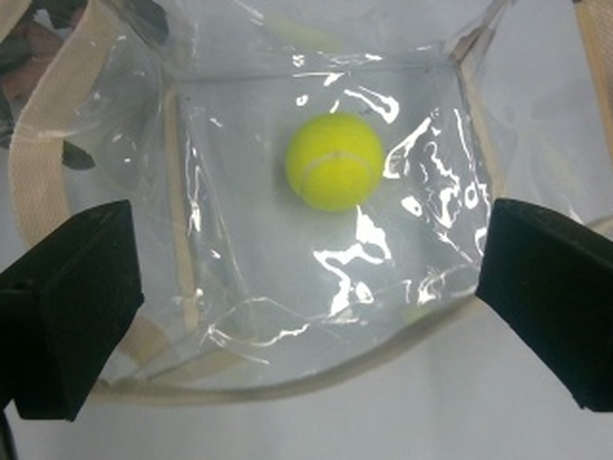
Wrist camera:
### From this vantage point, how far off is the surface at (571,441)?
Roughly 311 millimetres.

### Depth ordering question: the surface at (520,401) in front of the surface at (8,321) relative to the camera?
No.

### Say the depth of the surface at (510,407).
The camera is 311 millimetres from the surface at (510,407).

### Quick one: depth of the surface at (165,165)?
317 millimetres.

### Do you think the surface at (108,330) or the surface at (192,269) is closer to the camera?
The surface at (108,330), by the look of it.

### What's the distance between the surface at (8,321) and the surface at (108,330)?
~23 millimetres

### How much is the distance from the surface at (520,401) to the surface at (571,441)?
roughly 45 millimetres

